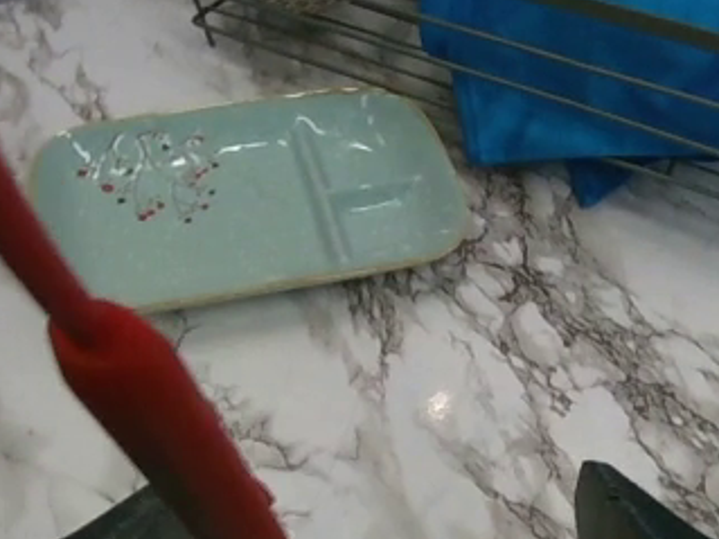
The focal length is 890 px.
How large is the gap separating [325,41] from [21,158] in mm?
204

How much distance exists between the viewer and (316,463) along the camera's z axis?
1.323 ft

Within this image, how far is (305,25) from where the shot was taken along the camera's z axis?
60.8 centimetres

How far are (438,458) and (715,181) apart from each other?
257mm

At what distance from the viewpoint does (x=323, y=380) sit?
0.433 meters

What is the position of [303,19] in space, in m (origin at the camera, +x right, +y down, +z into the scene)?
(-0.035, -0.157, 0.585)

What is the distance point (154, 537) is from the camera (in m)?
0.117

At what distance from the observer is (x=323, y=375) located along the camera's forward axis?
1.427 feet

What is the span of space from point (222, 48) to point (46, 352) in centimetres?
24.6

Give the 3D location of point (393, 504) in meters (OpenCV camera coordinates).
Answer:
(0.015, 0.106, 0.391)

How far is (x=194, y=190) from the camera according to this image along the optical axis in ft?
1.638

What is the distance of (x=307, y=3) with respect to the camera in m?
0.544

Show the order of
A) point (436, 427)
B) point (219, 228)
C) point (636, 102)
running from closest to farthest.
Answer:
point (436, 427) < point (636, 102) < point (219, 228)

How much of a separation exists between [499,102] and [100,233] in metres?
0.224

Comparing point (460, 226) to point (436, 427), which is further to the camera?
point (460, 226)

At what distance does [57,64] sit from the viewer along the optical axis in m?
0.580

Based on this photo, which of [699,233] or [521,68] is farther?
[699,233]
